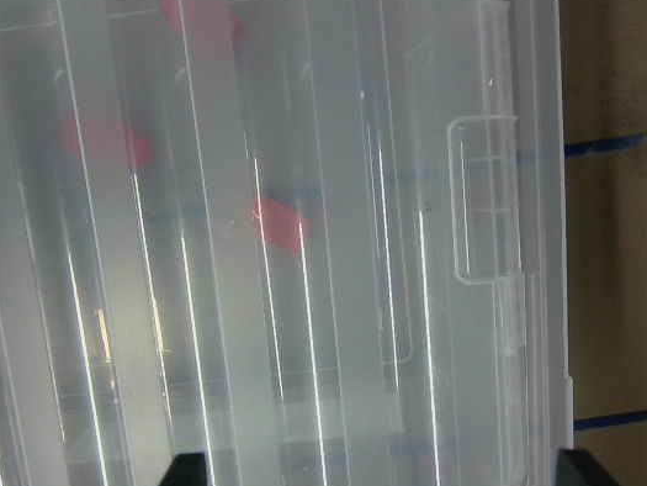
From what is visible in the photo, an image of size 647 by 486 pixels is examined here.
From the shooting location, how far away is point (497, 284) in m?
0.310

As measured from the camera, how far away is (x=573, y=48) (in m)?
0.447

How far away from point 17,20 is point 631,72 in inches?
16.89

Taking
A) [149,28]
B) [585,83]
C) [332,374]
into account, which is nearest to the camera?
[149,28]

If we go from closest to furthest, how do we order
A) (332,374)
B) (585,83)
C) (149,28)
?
1. (149,28)
2. (332,374)
3. (585,83)

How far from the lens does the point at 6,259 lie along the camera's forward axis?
1.026ft

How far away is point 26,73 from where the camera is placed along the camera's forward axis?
0.298 metres

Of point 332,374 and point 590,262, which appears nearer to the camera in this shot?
point 332,374

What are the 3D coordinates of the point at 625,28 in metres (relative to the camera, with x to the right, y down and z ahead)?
(0.238, -0.168, 0.443)

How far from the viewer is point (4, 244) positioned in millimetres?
311

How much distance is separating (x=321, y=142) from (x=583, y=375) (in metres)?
0.335

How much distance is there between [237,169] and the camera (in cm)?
30.4

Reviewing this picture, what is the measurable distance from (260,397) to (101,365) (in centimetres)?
9.1

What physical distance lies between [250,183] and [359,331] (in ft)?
0.331

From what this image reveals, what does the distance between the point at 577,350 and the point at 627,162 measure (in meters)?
0.163

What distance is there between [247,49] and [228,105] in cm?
3.0

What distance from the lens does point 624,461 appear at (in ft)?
1.622

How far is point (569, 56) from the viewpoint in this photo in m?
0.448

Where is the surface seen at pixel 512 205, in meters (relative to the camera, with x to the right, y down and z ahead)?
(0.101, -0.020, 0.303)

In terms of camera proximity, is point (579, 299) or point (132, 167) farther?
point (579, 299)

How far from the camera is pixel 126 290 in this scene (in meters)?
0.315

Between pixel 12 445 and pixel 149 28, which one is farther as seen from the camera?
pixel 12 445

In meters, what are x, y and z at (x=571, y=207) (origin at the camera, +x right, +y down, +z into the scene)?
(0.204, -0.029, 0.465)
